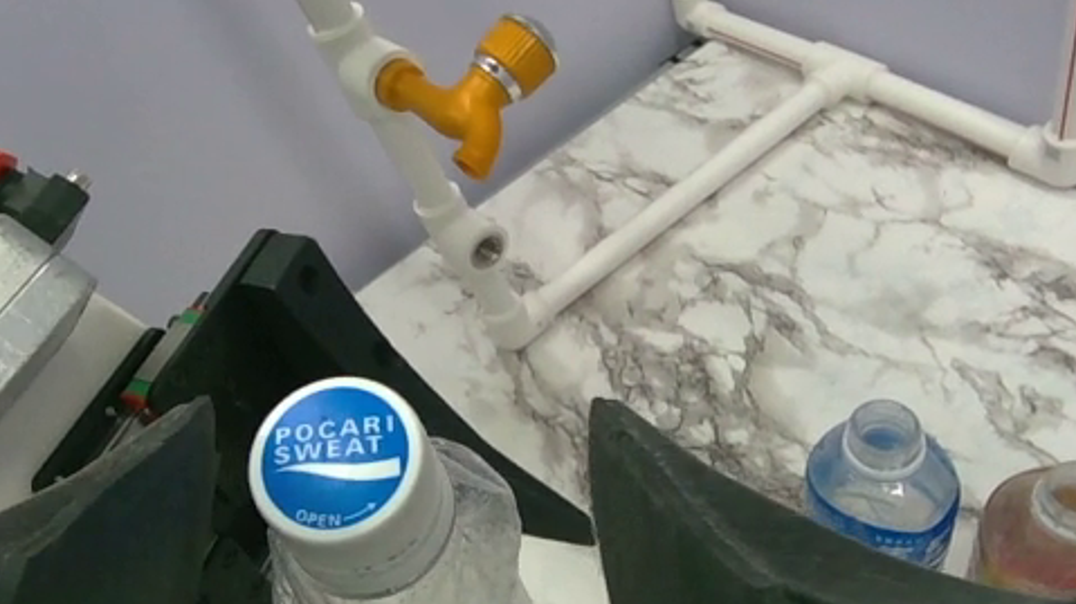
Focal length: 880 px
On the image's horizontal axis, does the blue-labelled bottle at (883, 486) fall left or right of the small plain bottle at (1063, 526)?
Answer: Left.
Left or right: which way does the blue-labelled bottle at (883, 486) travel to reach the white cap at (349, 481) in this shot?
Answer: Left.
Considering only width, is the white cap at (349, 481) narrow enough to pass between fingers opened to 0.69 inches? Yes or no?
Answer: No.
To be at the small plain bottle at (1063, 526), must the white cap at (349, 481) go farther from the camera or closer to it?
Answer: Farther.
